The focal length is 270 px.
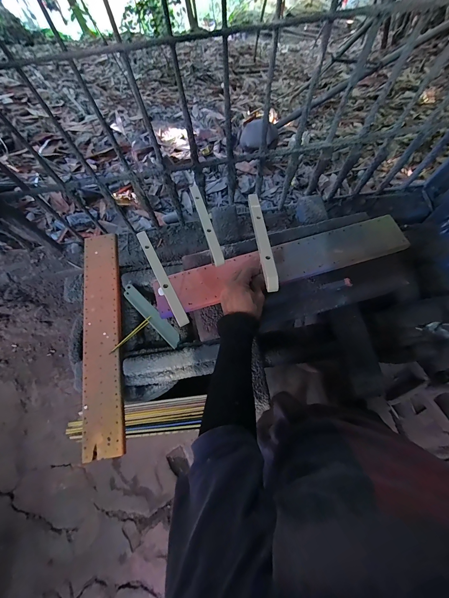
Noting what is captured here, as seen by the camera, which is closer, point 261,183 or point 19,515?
point 19,515

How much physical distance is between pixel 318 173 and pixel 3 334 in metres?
1.773

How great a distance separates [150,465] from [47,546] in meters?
0.549

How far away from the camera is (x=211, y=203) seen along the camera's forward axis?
1769 mm

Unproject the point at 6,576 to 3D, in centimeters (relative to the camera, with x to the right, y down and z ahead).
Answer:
(-98.1, 125.2, 121.3)

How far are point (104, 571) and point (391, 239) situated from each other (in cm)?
172.1

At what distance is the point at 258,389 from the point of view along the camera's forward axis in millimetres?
545

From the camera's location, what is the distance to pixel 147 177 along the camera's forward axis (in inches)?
70.11

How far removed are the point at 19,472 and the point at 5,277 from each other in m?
0.982

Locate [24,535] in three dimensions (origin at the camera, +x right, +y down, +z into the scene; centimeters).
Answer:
(-93.4, 110.5, 125.5)

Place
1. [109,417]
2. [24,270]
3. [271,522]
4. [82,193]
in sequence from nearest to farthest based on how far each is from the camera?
[271,522], [109,417], [24,270], [82,193]

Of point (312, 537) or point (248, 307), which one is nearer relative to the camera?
point (312, 537)

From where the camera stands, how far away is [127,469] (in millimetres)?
1312

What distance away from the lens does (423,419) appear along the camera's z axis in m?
1.252

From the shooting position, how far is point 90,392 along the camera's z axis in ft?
2.009

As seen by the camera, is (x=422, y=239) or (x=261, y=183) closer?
(x=422, y=239)

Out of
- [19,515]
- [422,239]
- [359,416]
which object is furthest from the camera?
[19,515]

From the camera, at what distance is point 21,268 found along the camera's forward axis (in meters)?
1.151

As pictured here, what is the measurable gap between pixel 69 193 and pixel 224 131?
4.423ft

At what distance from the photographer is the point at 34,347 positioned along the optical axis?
5.060ft

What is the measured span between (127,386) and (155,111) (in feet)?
8.002

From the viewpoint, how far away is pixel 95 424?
58.7 cm

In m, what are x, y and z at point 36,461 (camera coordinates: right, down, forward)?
(-0.949, 0.821, 1.358)
